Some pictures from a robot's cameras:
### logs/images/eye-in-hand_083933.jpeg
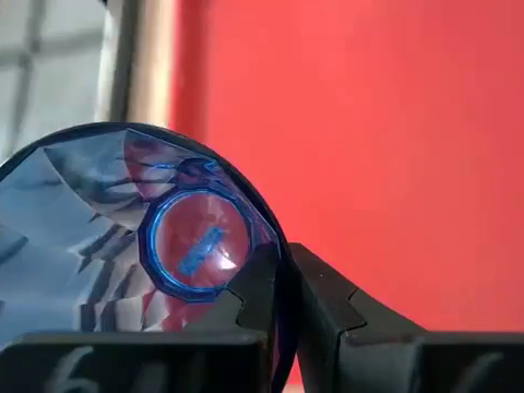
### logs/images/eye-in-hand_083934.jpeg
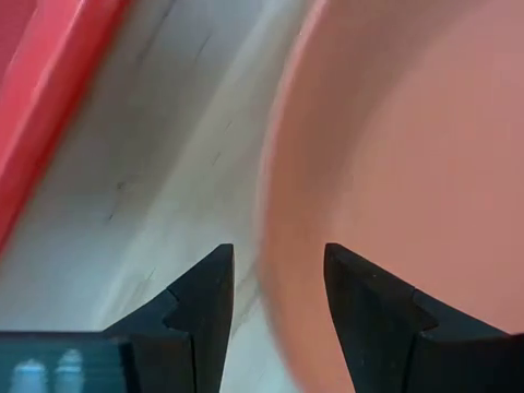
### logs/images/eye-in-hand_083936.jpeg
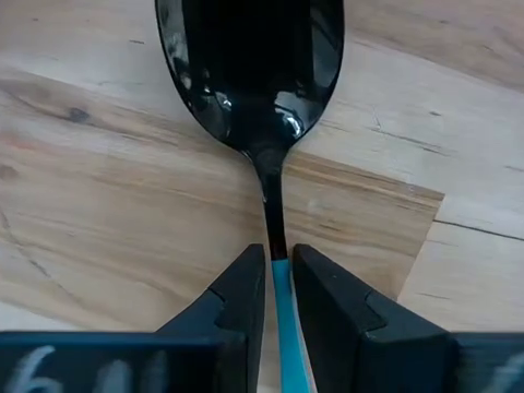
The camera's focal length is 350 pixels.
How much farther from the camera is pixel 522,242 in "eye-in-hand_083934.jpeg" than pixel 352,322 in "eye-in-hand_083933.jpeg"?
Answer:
9.9 cm.
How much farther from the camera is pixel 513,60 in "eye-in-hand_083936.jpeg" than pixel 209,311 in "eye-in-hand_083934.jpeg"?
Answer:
2.2 cm.
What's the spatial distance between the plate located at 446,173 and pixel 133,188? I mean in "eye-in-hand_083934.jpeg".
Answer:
12.2 cm.
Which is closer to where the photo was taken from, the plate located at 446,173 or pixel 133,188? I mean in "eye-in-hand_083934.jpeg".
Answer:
Pixel 133,188.
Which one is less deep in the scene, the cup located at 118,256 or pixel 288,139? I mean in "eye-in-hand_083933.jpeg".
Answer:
The cup located at 118,256.
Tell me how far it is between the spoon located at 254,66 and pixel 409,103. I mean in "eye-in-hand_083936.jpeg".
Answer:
4.2 cm.
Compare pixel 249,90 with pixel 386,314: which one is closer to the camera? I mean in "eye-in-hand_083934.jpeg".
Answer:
Pixel 386,314.
